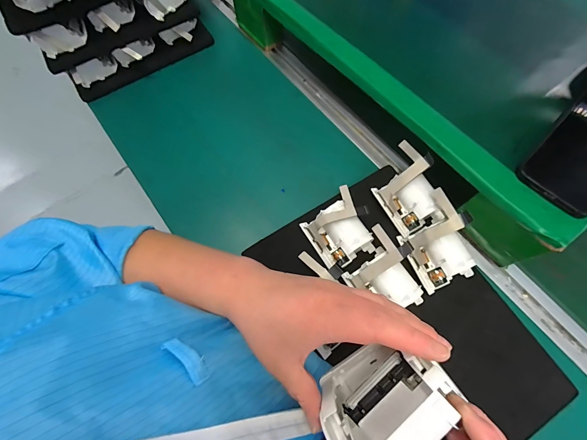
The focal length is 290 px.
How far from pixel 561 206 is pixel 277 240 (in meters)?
0.310

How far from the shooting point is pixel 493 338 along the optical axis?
1.135 ft

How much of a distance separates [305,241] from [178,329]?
0.197 meters

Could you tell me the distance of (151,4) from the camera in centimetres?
45.6

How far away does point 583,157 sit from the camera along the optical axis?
318mm

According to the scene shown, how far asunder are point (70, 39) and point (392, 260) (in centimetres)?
55.5

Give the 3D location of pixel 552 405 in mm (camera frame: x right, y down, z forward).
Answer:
(291, 209, 321)

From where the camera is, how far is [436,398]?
17.4 centimetres

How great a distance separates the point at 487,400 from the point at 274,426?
0.273 m

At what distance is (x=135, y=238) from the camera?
289mm

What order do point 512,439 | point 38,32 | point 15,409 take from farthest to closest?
point 38,32
point 512,439
point 15,409

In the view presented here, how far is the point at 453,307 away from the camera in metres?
0.360

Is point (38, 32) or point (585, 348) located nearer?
point (585, 348)

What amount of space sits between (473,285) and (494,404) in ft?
0.433

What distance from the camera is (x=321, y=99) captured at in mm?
500

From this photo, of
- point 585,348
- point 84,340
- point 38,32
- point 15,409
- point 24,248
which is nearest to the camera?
point 15,409

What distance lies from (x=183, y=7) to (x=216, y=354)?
0.544m

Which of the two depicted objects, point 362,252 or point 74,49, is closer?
point 362,252

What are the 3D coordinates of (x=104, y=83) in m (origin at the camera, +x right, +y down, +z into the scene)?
(-0.326, -0.236, 0.514)

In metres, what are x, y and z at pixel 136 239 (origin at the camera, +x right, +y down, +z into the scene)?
(-0.153, 0.020, 0.289)

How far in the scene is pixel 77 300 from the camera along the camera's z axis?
20.2 cm

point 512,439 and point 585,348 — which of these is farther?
point 585,348

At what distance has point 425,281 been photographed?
36.1 centimetres
